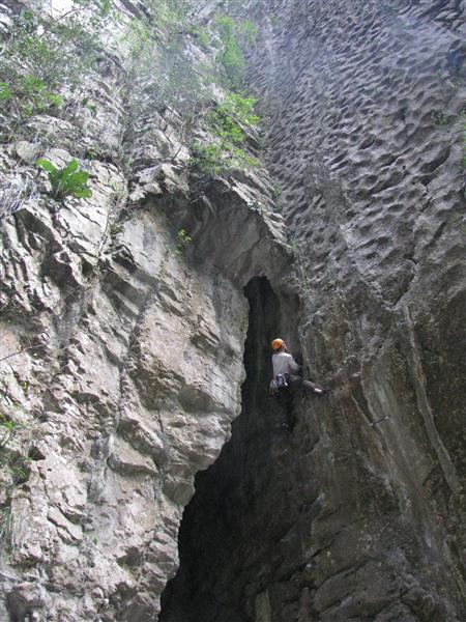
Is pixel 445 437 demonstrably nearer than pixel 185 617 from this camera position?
Yes

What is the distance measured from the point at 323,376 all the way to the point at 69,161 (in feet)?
15.4

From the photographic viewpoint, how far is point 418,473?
21.5 ft

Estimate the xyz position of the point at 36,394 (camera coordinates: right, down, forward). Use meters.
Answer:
(-2.02, 0.86, 5.84)

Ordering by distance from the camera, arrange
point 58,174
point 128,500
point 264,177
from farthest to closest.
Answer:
point 264,177
point 58,174
point 128,500

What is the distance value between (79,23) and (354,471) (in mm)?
9911

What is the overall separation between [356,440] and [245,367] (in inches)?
120

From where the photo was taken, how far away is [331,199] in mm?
9305

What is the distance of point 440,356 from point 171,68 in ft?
27.6

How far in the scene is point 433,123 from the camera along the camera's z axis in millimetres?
8531

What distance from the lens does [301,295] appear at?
8852mm

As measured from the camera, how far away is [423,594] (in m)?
6.18

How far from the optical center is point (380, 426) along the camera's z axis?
7.03 metres

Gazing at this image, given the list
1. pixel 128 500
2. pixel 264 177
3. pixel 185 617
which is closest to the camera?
pixel 128 500

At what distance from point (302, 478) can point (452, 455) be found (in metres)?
2.29

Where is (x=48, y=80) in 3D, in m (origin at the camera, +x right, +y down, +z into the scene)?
(-3.10, -3.87, 9.52)

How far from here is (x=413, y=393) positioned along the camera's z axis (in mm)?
6805

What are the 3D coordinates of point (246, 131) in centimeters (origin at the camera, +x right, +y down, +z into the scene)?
(30, -383, 1208)

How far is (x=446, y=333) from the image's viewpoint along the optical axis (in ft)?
22.1

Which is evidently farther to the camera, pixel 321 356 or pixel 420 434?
pixel 321 356

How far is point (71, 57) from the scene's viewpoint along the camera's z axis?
10.1 m

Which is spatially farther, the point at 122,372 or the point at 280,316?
the point at 280,316

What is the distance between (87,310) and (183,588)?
5.11 meters
